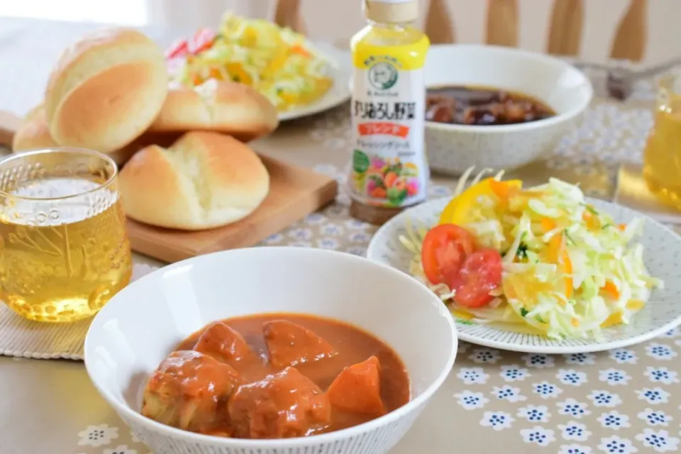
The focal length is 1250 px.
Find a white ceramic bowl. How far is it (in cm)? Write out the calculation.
Position in the image: (508, 77)
Endpoints: (425, 125), (590, 83)
Apparent span = √((590 - 425)² + (125 - 83)²) = 170 px
Real span ≈ 14.1 cm
Depth = focal length · real span / apparent span = 1250 · 14.1 / 170 = 103.7 cm
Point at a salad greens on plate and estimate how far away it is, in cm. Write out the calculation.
Position in the image: (531, 258)
Endpoints: (403, 235), (661, 286)
Apparent span = √((661 - 403)² + (286 - 235)²) = 263 px
Real span ≈ 17.6 cm
Depth = focal length · real span / apparent span = 1250 · 17.6 / 263 = 83.7 cm
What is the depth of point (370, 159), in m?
0.925
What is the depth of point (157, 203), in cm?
89.9
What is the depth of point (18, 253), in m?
0.799
